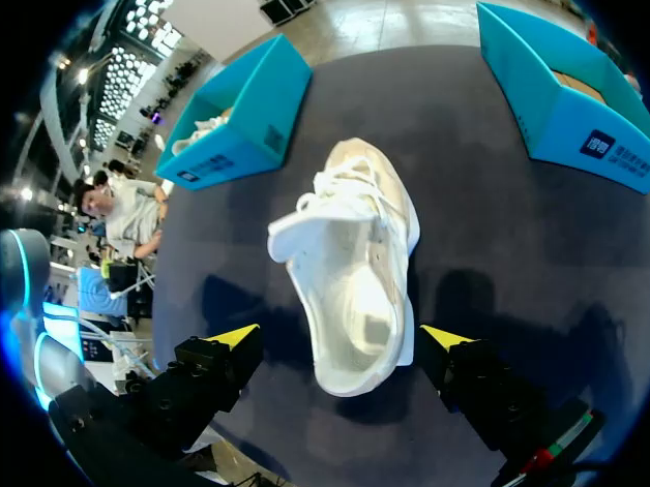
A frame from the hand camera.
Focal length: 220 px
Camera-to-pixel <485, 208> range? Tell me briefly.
Somewhere near 210 mm.

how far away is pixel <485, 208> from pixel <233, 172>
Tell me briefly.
Around 447 mm, point to point.

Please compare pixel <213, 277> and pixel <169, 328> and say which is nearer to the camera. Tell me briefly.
Looks like pixel <213, 277>.

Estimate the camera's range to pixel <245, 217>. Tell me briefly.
397 mm or so.

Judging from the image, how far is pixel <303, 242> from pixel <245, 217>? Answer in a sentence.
It's about 267 mm.

